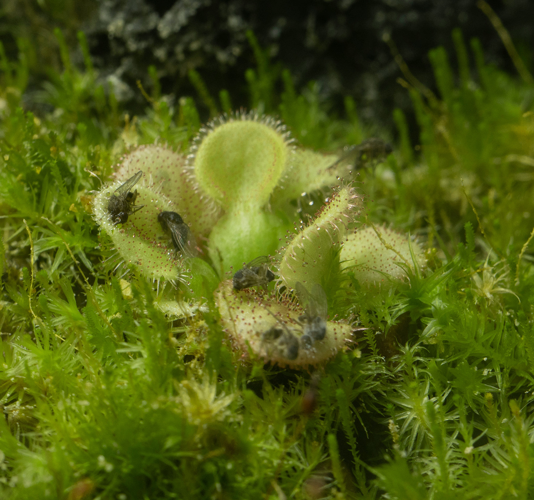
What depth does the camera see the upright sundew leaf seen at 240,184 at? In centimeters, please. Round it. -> About 5 centimeters from the camera.
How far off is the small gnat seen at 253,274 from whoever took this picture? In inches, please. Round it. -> The depth is 2 inches.
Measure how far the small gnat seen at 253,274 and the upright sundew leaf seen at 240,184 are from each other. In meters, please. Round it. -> They're about 0.01 meters apart.
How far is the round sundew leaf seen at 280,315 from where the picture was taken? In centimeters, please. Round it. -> The round sundew leaf seen at 280,315 sits about 4 centimeters away.
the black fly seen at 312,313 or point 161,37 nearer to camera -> The black fly seen at 312,313 is nearer the lens.
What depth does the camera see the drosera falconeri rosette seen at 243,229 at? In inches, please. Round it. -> 2 inches or so.
